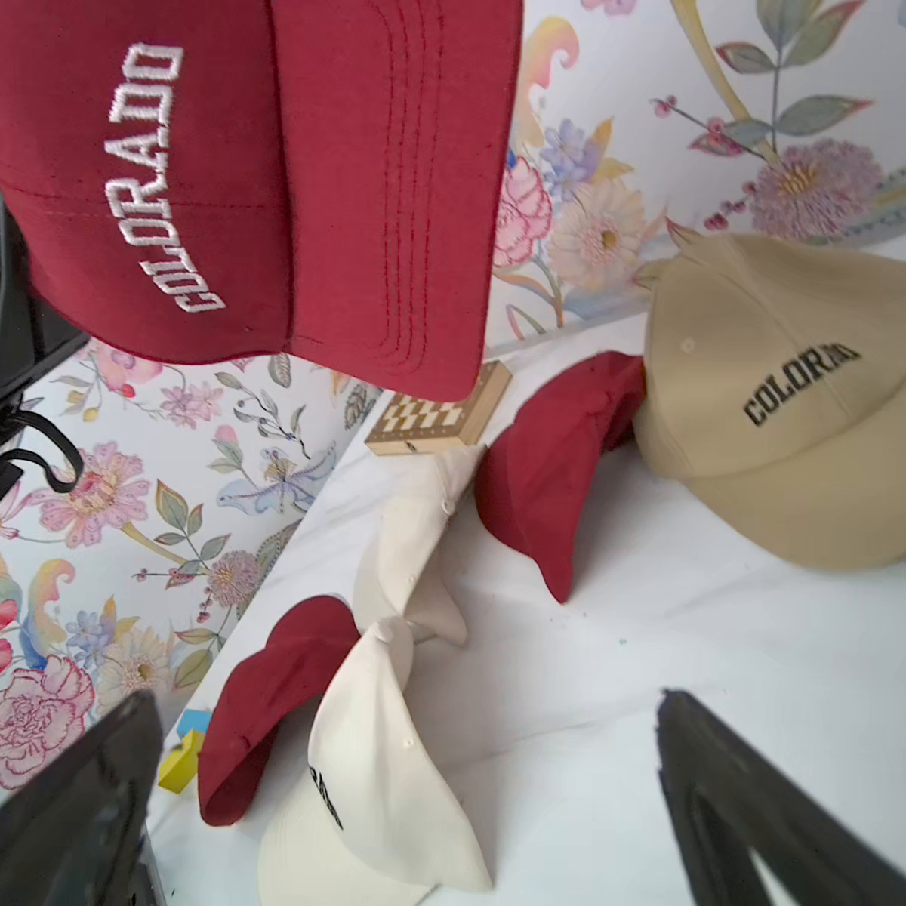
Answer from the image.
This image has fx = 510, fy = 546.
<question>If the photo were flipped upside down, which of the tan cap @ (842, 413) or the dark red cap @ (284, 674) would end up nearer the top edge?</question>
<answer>the dark red cap</answer>
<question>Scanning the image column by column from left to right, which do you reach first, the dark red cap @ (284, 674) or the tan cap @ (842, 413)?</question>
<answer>the dark red cap</answer>
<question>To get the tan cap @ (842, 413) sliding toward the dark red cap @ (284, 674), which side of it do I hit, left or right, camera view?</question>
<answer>right</answer>
